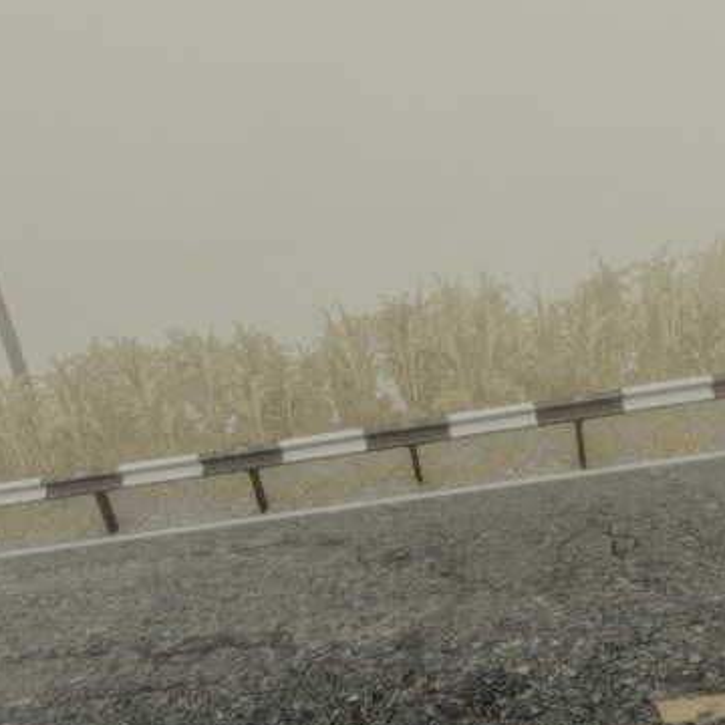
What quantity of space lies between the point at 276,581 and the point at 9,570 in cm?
369

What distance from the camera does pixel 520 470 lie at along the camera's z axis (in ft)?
25.6

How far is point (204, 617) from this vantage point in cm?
589

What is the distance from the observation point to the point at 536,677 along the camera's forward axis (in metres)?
4.15

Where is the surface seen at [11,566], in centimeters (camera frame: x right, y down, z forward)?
(-408, 244, 804)

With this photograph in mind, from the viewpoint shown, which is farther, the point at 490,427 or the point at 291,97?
the point at 291,97

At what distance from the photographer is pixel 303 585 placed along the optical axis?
19.8 feet

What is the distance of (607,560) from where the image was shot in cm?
524

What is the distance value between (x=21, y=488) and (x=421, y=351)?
572cm

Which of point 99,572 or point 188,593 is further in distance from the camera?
point 99,572

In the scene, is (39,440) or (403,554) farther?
(39,440)

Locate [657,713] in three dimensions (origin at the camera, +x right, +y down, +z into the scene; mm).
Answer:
(1802, 2145, 3618)

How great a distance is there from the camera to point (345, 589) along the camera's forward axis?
5792 millimetres

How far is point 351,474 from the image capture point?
892 centimetres

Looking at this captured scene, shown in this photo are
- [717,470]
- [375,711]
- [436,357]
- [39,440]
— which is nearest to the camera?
[375,711]

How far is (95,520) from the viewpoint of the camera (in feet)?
30.6

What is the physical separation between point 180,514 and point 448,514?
394 centimetres

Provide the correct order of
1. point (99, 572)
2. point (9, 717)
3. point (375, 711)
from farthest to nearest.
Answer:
point (99, 572), point (9, 717), point (375, 711)

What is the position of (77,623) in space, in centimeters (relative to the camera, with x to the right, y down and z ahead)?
(-264, 248, 632)
